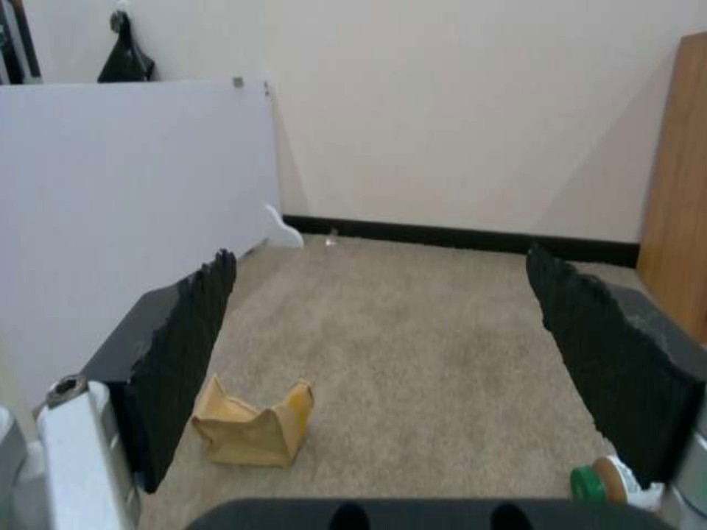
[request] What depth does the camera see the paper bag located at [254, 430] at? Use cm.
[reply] 48.6 centimetres
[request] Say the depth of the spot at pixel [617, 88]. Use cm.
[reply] 88.0 centimetres
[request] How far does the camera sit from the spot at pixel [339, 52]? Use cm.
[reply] 109.0 centimetres
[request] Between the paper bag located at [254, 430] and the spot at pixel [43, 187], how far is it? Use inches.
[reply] 19.0 inches
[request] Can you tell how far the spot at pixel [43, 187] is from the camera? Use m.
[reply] 0.600 metres
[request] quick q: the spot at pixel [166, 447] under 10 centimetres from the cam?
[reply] yes
